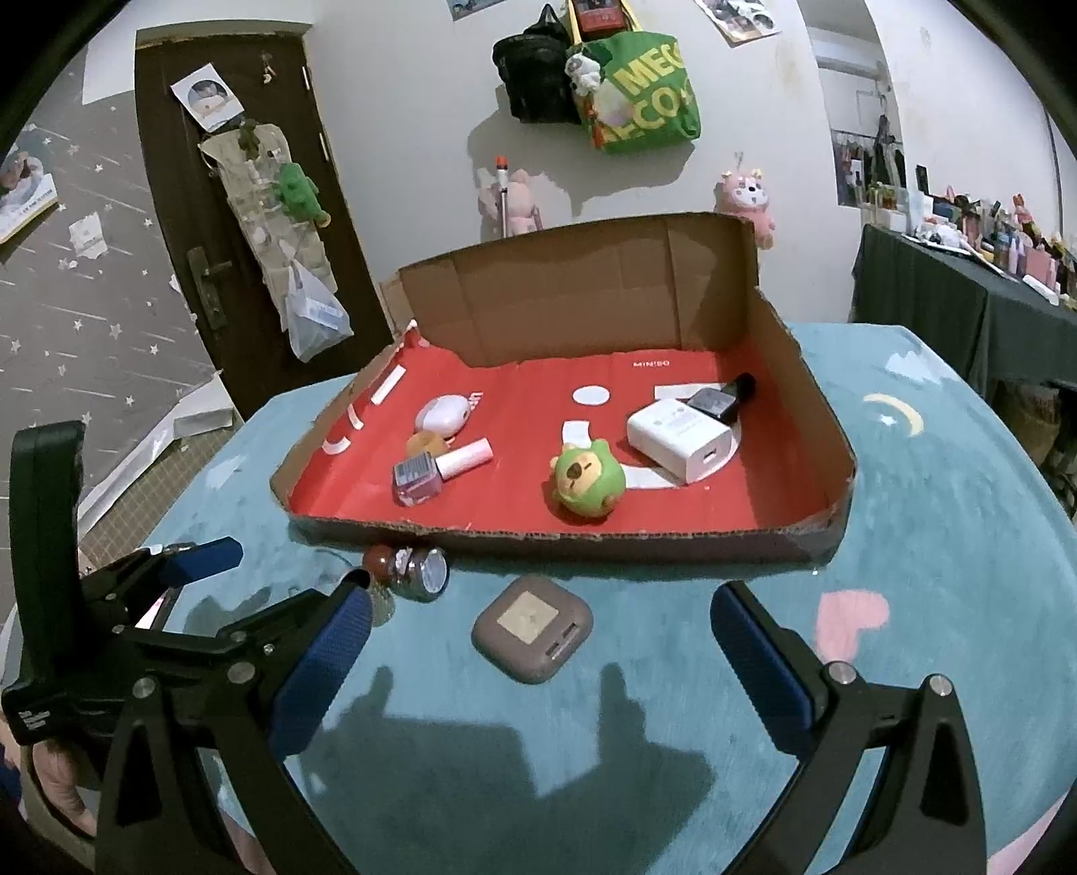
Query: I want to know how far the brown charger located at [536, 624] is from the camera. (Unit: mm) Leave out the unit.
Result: 184
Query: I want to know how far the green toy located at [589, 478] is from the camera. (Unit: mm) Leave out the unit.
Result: 229
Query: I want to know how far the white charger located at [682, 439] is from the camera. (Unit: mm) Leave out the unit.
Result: 246
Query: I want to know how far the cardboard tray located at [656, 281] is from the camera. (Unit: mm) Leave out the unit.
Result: 346
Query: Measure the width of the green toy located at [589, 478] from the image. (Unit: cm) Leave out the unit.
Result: 4
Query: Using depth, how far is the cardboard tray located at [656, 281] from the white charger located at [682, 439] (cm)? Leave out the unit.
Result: 19
